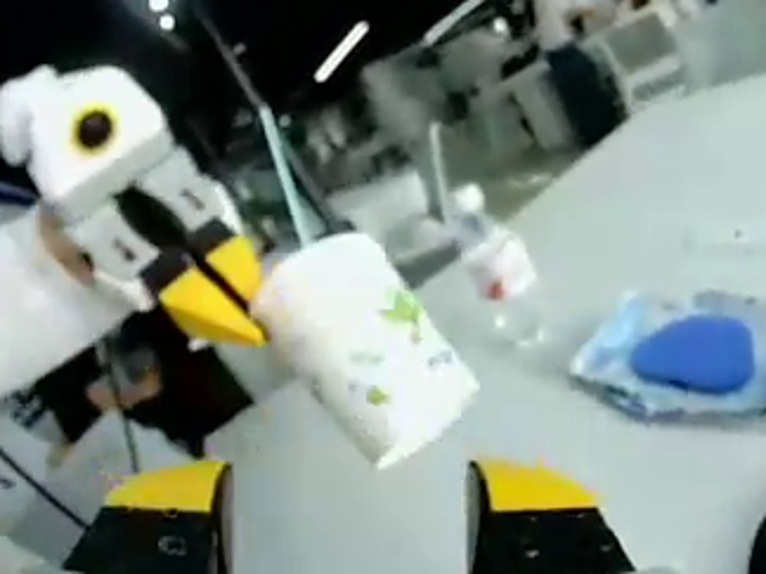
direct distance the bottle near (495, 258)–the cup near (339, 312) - 0.31 m.
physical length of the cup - 0.09 m.
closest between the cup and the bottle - The cup.
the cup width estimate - 0.05 m.
